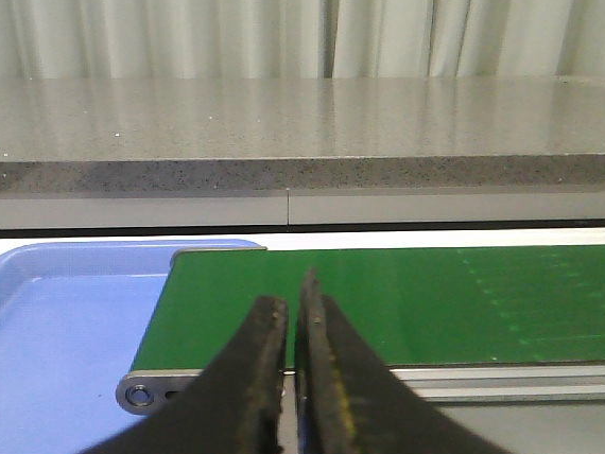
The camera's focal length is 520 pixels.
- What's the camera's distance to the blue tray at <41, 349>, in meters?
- Somewhere near 0.426 meters.
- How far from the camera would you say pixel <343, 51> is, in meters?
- The depth is 1.167 meters.
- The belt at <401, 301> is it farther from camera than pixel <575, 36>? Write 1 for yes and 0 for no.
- 0
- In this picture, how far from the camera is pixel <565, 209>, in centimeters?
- I'd estimate 63.6 centimeters.
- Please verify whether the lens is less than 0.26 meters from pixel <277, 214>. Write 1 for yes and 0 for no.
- 0
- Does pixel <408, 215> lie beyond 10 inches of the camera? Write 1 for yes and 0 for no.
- 1
